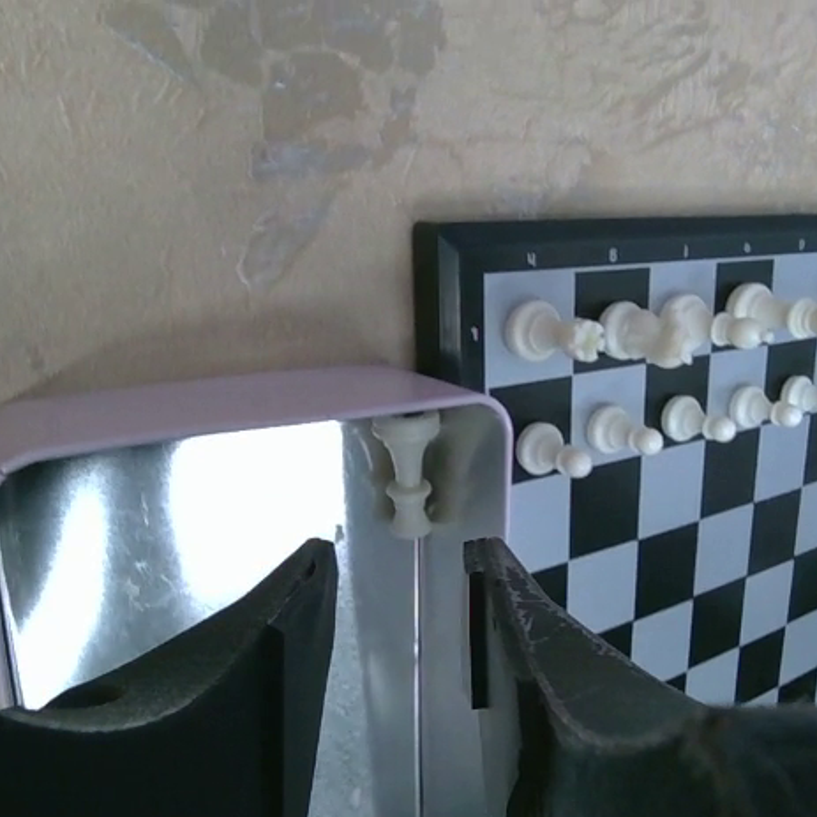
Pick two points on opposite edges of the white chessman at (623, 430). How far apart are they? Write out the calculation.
True size: about 2.3 cm
Endpoints: (586, 430), (657, 430)
Size in pixels = 657 - 586 = 71 px
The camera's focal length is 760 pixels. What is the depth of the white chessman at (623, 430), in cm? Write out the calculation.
Depth = focal length * true size / size in pixels = 760 * 2.3 / 71 = 24.6 cm
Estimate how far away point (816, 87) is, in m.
0.293
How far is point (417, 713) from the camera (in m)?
0.248
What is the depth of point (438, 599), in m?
0.230
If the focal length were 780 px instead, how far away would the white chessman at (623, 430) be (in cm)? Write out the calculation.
Depth = focal length * true size / size in pixels = 780 * 2.3 / 71 = 25.3 cm
